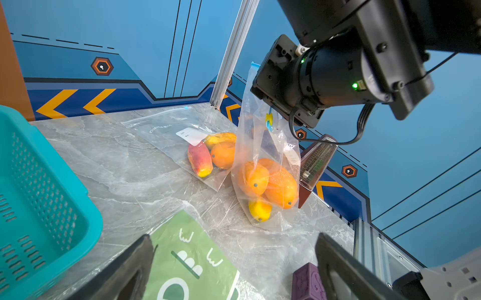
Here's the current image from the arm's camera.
the small yellow fruit at (259, 208) distance to camera: 15 inches
left/right shift for the small yellow fruit at (259, 208): right: 2 inches
left/right shift for the teal perforated plastic basket at (50, 218): left: 10 inches
